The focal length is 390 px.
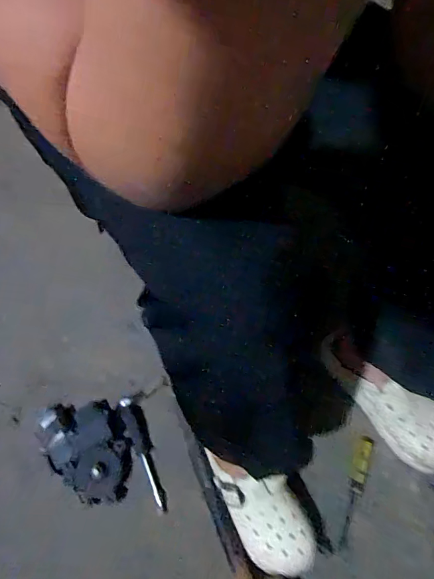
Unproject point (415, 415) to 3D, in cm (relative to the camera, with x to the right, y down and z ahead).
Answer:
(30.7, 19.6, 59.9)

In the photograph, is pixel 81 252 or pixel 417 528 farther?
pixel 81 252

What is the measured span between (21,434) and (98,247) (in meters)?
0.368

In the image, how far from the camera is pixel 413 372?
51.8cm

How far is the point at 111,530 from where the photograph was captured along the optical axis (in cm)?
59.2

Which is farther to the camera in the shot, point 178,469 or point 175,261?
point 178,469

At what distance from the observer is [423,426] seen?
1.955 ft

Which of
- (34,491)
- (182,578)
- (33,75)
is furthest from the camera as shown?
(34,491)

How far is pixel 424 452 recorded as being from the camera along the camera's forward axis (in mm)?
595

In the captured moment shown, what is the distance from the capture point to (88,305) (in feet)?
2.544

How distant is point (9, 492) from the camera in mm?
613

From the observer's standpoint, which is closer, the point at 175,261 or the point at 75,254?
the point at 175,261

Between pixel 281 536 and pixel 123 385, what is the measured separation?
1.159 ft

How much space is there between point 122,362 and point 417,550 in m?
0.560

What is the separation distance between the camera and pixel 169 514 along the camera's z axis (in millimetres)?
597

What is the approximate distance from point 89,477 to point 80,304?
1.058 ft

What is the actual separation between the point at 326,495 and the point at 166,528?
0.253 m

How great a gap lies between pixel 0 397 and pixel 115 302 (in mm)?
261

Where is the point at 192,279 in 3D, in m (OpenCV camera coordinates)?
(-0.037, -0.015, 0.574)

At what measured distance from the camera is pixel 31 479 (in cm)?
62.7

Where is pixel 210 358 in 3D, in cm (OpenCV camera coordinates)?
(-1.0, 10.2, 56.6)

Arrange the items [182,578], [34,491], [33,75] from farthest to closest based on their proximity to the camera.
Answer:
1. [34,491]
2. [182,578]
3. [33,75]

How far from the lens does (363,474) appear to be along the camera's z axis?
61.4 centimetres
